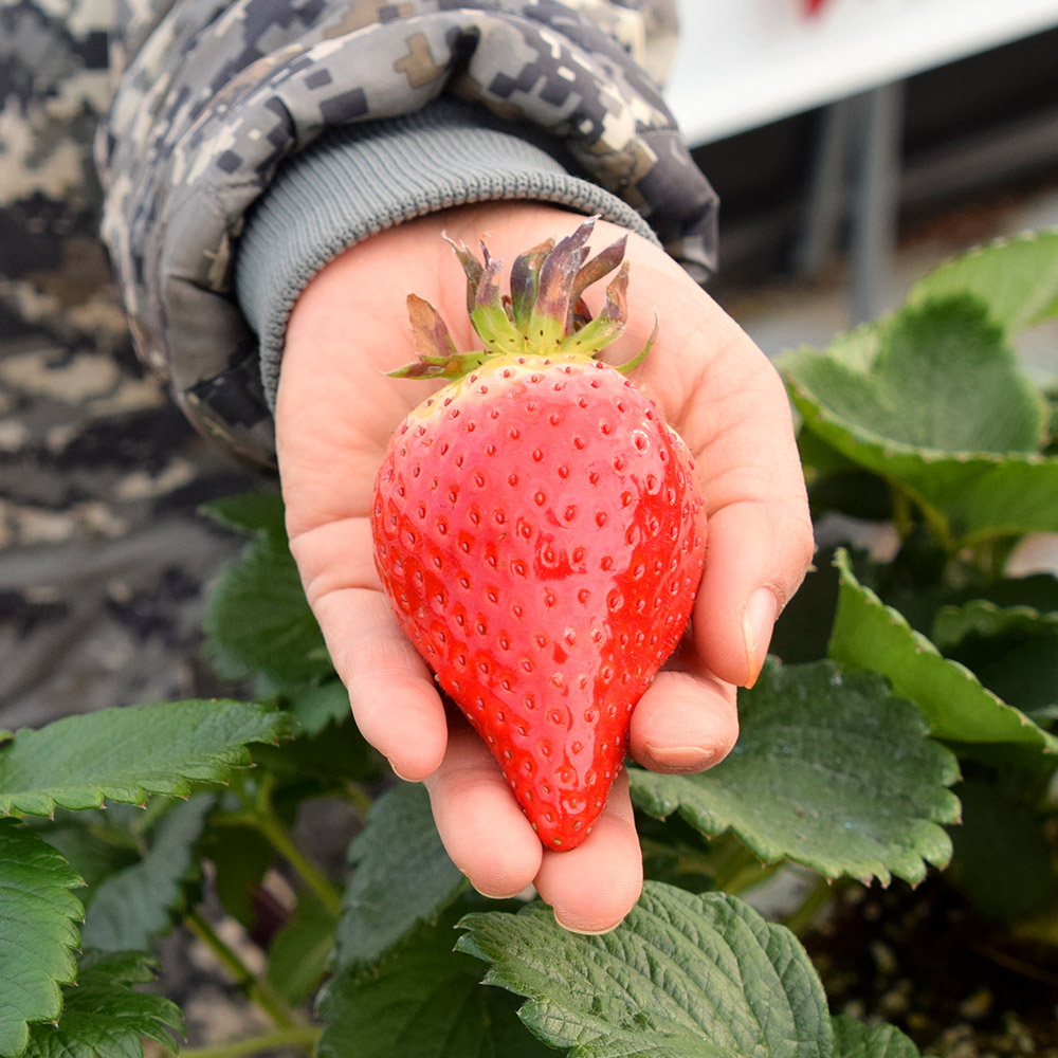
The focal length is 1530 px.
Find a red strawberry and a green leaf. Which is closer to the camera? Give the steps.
Red strawberry: pixel (542, 530), depth: about 21.2 cm
Green leaf: pixel (821, 779), depth: about 24.0 cm
Compare the depths: 21.2 < 24.0
Closer: red strawberry
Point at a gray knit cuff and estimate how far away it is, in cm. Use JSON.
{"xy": [387, 197], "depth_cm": 25.6}
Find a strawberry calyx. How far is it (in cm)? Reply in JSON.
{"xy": [528, 308], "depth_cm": 22.6}
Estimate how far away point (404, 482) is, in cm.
22.0
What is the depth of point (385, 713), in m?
0.212
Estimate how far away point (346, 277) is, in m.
0.263
